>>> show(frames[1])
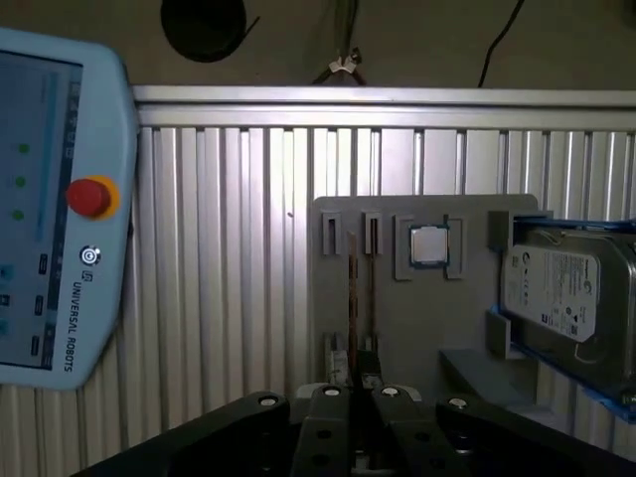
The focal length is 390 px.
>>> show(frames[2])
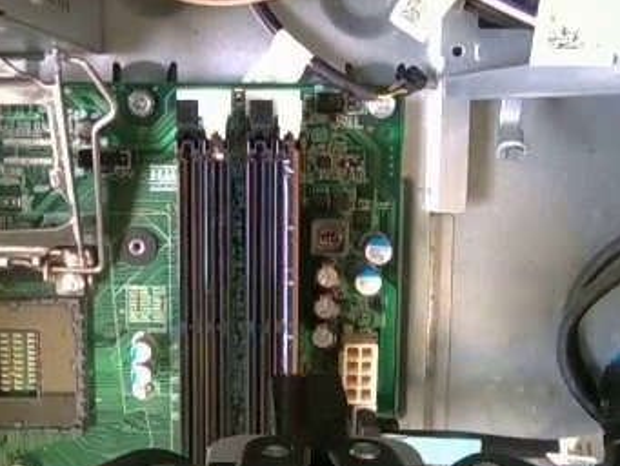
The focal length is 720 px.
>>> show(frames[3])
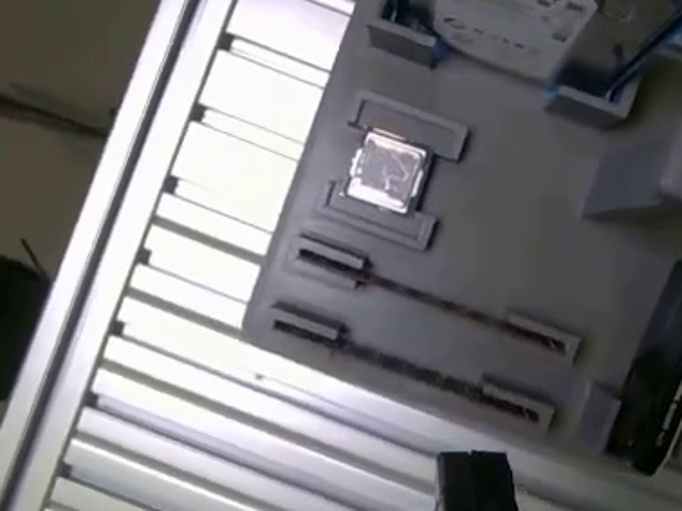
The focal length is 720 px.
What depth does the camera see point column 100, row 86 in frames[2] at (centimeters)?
Point column 100, row 86 in frames[2] sits about 18.5 centimetres away.
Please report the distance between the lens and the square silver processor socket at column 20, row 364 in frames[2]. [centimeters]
Around 21.9 centimetres.
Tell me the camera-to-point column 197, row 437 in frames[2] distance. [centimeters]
22.2 centimetres from the camera.
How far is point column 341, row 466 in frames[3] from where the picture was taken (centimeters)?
Looks like 37.1 centimetres.
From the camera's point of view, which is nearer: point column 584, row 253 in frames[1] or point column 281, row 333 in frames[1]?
Point column 584, row 253 in frames[1] is closest.
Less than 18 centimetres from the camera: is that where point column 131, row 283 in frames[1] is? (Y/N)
N
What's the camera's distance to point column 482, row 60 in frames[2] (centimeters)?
22.0 centimetres or so.
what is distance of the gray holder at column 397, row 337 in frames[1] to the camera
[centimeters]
36.4 centimetres or so.
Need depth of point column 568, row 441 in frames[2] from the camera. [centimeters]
22.4 centimetres.
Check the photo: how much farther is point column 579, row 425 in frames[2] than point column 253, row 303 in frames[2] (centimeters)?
My estimate is 4.0 centimetres.
